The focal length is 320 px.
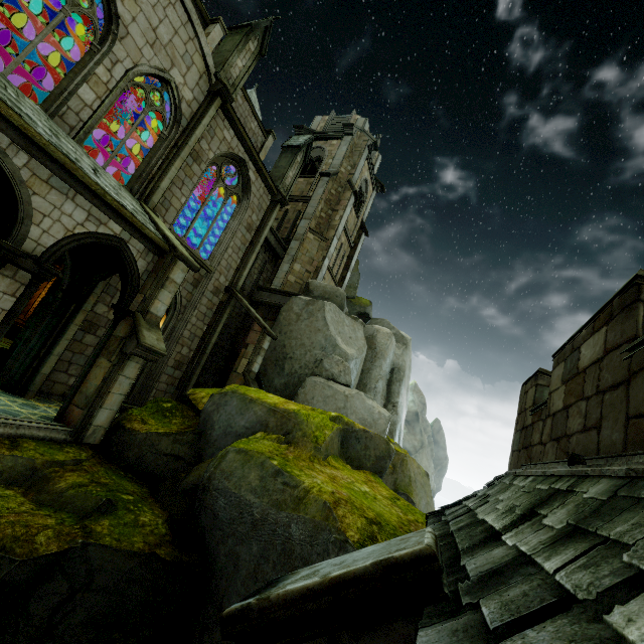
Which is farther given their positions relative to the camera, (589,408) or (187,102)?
(187,102)

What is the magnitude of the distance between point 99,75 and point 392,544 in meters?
13.7

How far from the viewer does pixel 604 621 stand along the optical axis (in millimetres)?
1171

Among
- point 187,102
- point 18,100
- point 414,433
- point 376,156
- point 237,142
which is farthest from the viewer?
point 414,433

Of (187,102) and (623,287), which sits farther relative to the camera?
(187,102)

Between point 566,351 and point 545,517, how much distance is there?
10.5ft

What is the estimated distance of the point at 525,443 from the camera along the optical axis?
593 cm

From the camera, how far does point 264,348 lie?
14.8m

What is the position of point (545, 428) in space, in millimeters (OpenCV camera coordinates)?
(3466, 1643, 4984)

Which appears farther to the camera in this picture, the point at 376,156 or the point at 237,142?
the point at 376,156

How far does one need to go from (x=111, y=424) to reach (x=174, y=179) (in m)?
9.23

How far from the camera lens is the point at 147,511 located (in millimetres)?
6547

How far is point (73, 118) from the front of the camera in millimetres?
9367

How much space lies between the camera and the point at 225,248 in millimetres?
16094

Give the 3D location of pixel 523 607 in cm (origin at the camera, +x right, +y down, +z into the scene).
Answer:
(96, 135, 153)

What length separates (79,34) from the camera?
61.5ft

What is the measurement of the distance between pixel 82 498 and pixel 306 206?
19048 mm

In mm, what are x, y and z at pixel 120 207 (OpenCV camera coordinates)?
(-5096, -2885, 8133)

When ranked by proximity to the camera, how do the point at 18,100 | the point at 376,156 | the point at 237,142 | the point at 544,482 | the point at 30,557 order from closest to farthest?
the point at 544,482 < the point at 30,557 < the point at 18,100 < the point at 237,142 < the point at 376,156

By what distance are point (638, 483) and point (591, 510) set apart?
13.3 inches

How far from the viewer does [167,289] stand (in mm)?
9445

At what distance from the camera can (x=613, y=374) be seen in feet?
10.7

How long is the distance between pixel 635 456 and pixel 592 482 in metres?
0.40
